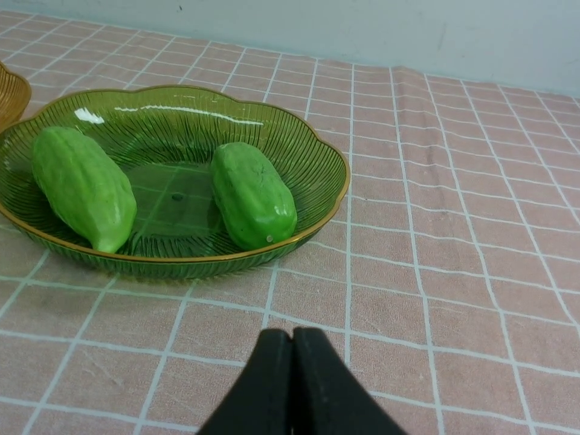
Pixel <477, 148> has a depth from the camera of 55 cm.
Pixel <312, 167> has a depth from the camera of 43 cm.
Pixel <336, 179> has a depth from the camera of 40 cm.
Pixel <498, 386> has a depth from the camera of 30 cm.
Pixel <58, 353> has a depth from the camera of 28 cm.
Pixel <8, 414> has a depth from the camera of 25 cm.
